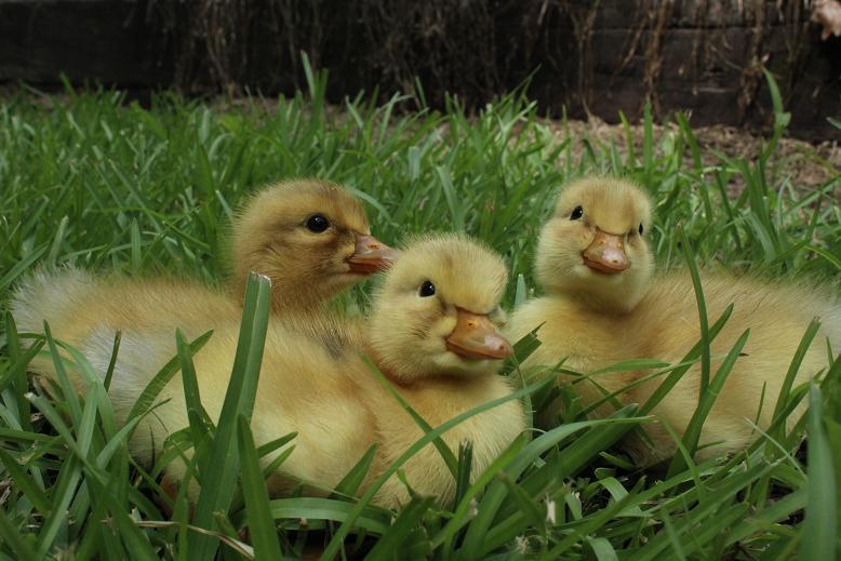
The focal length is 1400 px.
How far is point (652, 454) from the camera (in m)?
0.436
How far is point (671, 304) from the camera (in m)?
0.477
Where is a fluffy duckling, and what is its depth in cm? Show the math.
Location: (343, 386)
Opposite edges: (116, 409), (508, 354)
Size in the image = √((508 − 116)² + (409 − 354)²) = 396 px
Real size ≈ 11.5 cm
Depth = focal length × real size ÷ size in the image = 1400 × 11.5 ÷ 396 = 40.7 cm
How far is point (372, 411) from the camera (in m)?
0.398
